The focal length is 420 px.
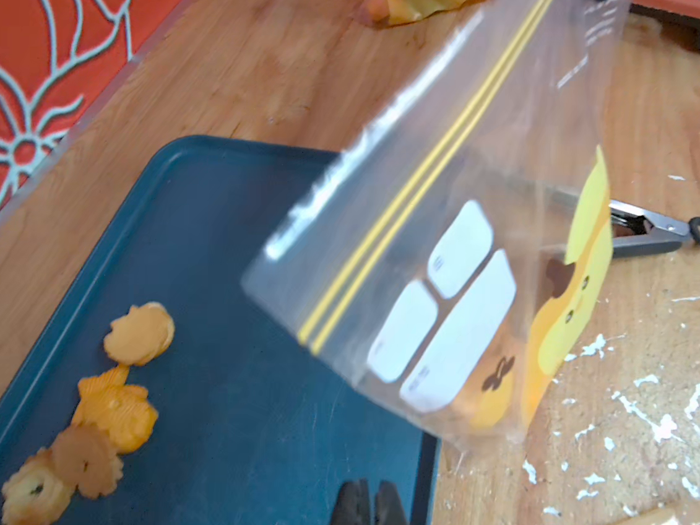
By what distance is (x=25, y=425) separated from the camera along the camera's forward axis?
275 millimetres

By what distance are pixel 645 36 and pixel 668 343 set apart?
12.44 inches

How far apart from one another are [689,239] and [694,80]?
0.623ft

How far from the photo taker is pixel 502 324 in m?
0.16

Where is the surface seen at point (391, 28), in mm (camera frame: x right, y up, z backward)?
(47, 236, -449)

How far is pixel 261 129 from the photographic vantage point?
392mm

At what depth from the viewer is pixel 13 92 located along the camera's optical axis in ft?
1.29

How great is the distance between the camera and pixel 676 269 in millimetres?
281

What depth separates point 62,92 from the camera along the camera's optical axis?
43.2 centimetres

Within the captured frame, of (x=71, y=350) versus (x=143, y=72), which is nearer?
(x=71, y=350)

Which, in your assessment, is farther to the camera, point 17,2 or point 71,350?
point 17,2

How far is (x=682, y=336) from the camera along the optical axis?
0.26 metres

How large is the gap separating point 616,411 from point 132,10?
591mm

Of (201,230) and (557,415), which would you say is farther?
(201,230)

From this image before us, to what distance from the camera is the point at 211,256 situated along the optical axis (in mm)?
322

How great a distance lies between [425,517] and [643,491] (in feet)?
0.40

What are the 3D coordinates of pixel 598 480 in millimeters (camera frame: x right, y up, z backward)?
(140, -114, -224)

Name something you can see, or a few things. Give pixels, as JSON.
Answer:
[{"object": "clear resealable bag", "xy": [449, 196]}]
